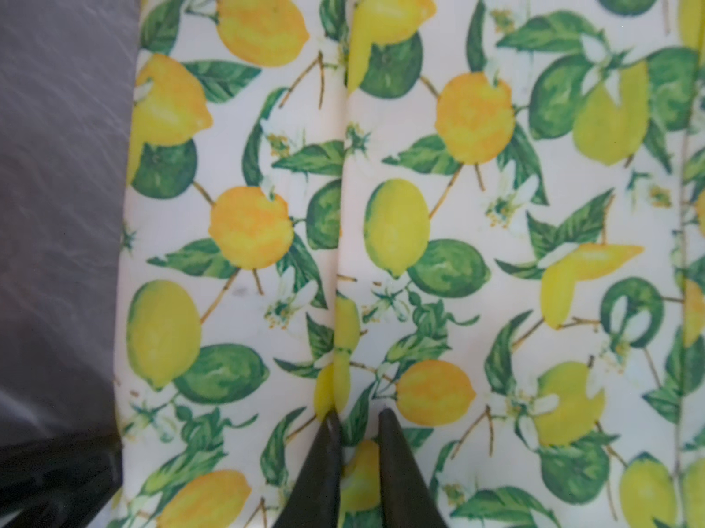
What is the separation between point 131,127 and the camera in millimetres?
84

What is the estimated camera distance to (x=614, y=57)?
8.3cm

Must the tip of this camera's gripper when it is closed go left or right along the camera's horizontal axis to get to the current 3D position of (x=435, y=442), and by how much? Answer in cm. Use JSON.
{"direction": "right", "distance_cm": 2.4}

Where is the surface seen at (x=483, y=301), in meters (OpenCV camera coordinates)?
(0.040, 0.011, 0.090)

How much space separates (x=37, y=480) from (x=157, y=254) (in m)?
0.056

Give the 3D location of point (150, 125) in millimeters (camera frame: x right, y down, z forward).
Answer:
(-56, -36, 83)

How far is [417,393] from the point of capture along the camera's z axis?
0.298ft

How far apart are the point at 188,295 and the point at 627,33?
14.6cm

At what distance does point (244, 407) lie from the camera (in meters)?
0.091

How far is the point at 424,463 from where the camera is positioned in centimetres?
9.2

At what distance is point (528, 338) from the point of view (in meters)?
0.090

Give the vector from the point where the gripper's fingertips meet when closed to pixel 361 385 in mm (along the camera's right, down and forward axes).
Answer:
(2, -14, -5)

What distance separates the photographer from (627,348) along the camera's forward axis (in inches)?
3.56

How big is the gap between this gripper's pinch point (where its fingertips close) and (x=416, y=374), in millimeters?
25

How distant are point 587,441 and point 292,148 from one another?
0.124 meters

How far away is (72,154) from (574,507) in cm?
18.2

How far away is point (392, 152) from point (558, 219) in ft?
0.176

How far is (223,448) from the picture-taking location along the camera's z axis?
0.091 meters

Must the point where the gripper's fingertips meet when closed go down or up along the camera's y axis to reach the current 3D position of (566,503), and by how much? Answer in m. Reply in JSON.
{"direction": "down", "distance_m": 0.022}

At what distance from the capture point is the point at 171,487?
89mm

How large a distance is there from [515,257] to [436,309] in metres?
0.028

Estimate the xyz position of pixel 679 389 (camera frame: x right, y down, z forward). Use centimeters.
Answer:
(10.2, 3.6, 9.1)
